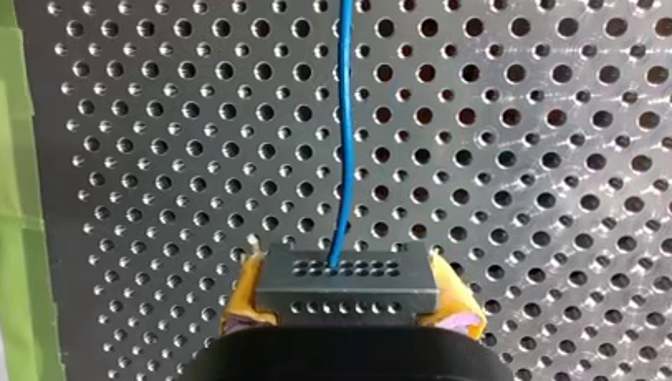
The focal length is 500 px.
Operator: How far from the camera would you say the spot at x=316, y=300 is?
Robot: 4.3 inches.
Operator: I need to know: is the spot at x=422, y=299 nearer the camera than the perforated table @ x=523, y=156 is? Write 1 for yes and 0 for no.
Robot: 1
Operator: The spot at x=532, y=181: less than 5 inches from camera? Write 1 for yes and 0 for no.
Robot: 0
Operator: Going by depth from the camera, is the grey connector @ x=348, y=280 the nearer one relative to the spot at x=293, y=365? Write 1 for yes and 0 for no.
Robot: 0
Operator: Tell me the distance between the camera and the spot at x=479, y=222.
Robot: 10.0 inches.
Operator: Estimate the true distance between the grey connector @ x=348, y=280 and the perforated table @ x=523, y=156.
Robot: 6.3 inches.
